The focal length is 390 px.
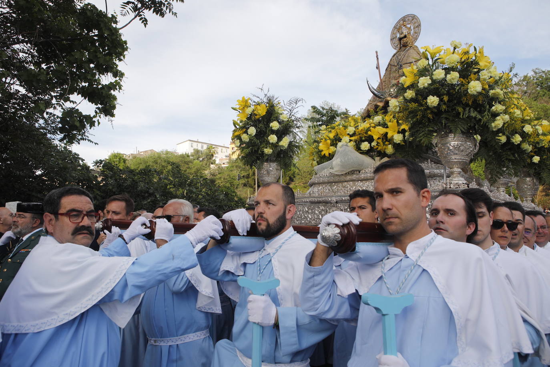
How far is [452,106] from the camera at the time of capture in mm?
5551

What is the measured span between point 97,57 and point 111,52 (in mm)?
458

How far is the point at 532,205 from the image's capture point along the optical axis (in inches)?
324

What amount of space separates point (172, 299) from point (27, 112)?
774cm

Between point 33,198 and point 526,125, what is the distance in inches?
451

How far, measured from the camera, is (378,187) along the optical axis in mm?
2561

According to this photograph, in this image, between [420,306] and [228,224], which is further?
[228,224]

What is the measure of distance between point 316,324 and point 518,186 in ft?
27.8

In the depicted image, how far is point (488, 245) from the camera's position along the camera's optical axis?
345 centimetres

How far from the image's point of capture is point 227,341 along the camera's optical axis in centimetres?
338

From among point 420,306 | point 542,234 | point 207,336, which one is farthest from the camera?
point 542,234

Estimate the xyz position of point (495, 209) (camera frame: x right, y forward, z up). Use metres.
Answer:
(2.36, 4.13, -0.28)

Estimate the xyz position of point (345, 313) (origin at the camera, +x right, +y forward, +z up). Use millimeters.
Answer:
(489, 2686, -903)

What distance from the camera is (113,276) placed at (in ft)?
8.95

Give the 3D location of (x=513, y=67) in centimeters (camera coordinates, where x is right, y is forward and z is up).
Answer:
(418, 677, 202)

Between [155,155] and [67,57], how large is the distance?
183 ft

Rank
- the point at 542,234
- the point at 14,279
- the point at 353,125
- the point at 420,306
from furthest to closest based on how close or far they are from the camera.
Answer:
1. the point at 353,125
2. the point at 542,234
3. the point at 14,279
4. the point at 420,306

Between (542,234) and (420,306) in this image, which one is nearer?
(420,306)

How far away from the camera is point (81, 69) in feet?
27.2

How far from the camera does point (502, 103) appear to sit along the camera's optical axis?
5680mm

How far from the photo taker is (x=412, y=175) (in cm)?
251

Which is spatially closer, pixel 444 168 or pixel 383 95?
pixel 444 168

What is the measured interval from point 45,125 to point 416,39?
1050 centimetres
